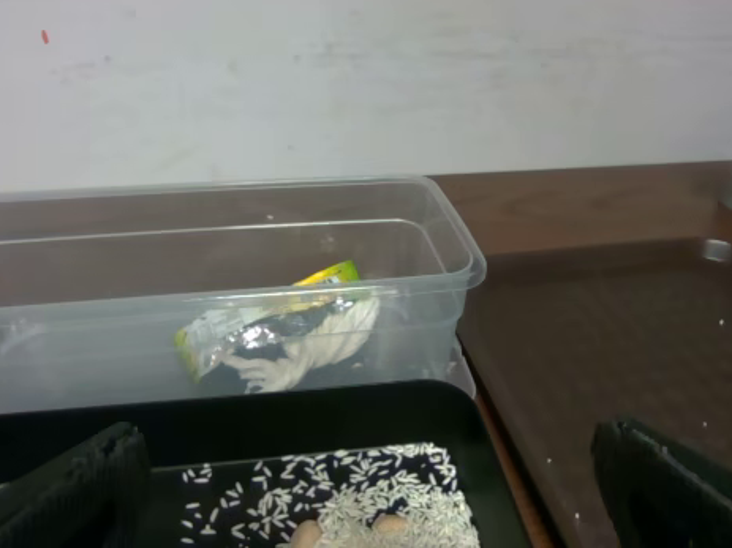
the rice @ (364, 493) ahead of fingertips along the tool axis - 11.0 centimeters.
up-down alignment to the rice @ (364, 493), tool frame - Down by 14.5 centimeters.
